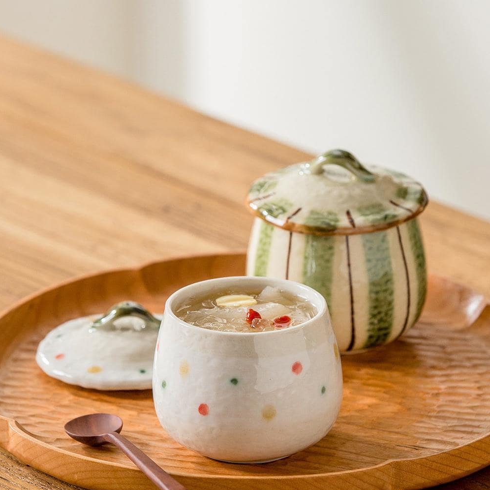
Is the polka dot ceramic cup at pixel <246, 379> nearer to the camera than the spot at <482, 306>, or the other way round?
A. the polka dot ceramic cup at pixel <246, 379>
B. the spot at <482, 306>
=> A
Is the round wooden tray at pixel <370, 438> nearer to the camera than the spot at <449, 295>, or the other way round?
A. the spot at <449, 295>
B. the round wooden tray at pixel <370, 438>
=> B
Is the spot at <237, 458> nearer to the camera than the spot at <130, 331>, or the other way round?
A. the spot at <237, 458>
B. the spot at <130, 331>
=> A
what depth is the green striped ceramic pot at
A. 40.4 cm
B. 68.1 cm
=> B
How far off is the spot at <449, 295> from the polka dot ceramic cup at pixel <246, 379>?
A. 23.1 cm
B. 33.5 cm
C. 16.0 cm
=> A
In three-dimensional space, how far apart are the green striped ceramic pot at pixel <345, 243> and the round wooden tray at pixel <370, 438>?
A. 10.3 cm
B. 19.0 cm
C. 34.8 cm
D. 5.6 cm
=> A
